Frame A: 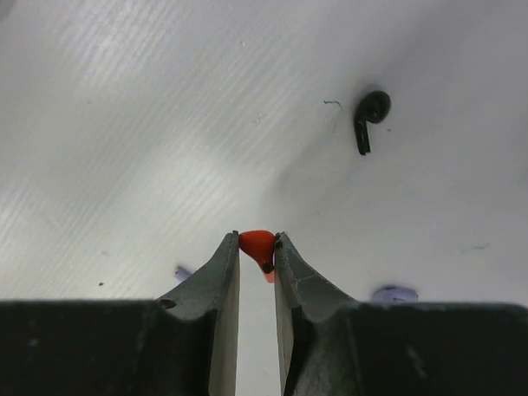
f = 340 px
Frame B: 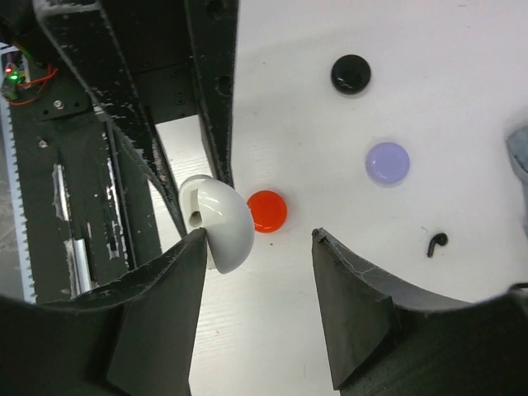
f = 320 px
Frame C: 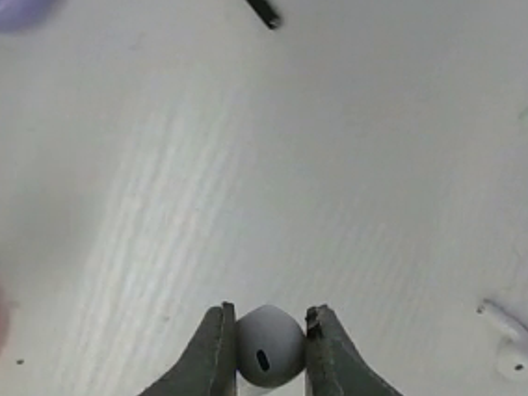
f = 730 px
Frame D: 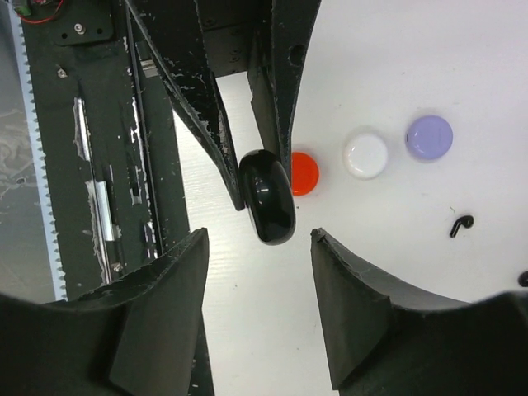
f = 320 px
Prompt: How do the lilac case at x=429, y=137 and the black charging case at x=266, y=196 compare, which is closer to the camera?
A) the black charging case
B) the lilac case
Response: A) the black charging case

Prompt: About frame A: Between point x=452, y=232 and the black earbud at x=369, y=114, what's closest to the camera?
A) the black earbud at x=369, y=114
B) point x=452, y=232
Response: A) the black earbud at x=369, y=114

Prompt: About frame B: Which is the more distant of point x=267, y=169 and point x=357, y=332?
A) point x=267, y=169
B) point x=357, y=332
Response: A) point x=267, y=169

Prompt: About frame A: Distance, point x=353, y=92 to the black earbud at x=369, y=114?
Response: 0.013 metres.

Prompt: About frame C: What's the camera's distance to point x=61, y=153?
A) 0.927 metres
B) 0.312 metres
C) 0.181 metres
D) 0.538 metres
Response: B) 0.312 metres

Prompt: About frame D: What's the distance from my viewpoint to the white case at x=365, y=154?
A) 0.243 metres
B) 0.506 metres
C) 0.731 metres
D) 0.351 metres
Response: D) 0.351 metres

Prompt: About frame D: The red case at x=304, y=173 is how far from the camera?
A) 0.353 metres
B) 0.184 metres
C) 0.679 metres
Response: A) 0.353 metres

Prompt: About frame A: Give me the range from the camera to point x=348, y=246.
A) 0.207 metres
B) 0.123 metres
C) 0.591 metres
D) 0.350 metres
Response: A) 0.207 metres

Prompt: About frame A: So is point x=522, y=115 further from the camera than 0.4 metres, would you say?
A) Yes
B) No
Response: B) No

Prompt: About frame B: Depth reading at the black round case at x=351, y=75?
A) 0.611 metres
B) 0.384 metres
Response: B) 0.384 metres

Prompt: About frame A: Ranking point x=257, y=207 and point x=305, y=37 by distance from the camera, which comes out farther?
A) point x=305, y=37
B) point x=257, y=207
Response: B) point x=257, y=207

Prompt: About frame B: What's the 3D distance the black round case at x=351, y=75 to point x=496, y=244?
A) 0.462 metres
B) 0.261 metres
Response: B) 0.261 metres

